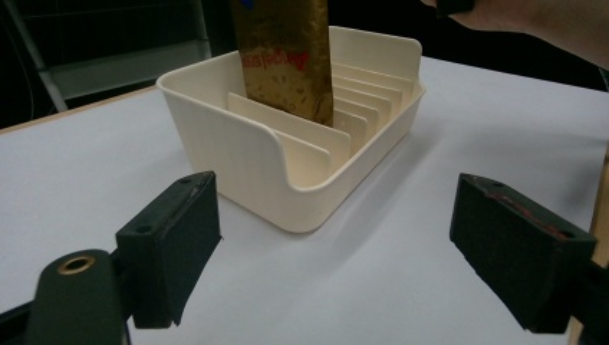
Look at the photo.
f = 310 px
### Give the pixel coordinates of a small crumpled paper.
No small crumpled paper visible.

### distance camera the point at (43, 256)
In centimetres, please. Roughly is fine. Digits only.
21

### Estimate how far from the lens the point at (239, 229) is. In centimetres, please. Roughly is fine. Digits only.
23

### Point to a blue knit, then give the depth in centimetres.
Not in this picture.

